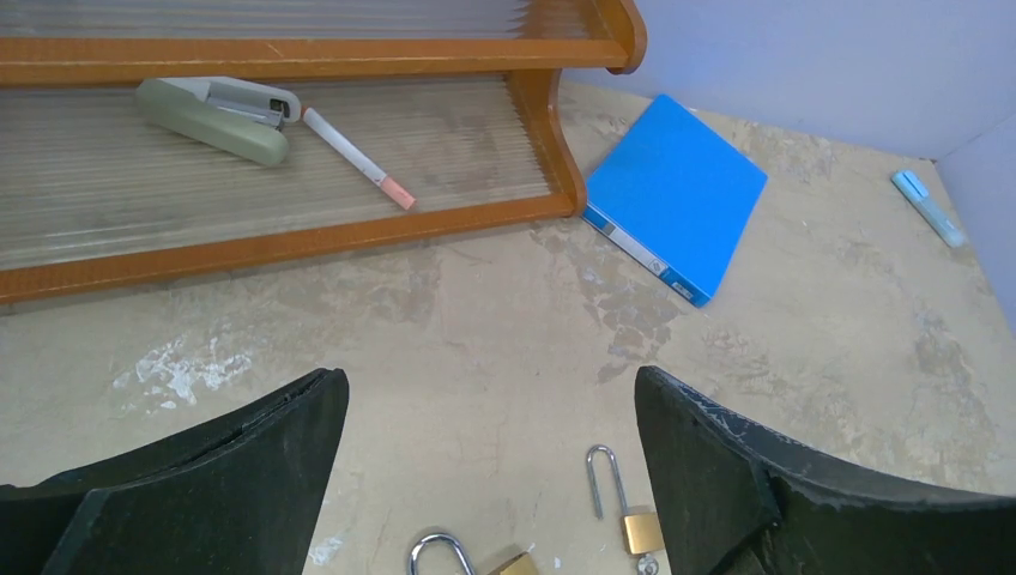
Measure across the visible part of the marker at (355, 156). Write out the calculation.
Real span ~ 11.8 cm
Edges: (305, 112), (412, 206)
Span in pixels = sqrt((412 - 305)**2 + (206 - 112)**2) = 142 px
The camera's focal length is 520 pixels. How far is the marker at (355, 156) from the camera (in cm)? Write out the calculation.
Distance = focal length * real span / span in pixels = 520 * 11.8 / 142 = 43.2 cm
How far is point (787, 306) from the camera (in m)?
0.531
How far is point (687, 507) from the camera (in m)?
0.105
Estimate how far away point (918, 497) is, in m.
0.054
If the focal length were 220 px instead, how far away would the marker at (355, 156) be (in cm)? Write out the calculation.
Distance = focal length * real span / span in pixels = 220 * 11.8 / 142 = 18.3 cm
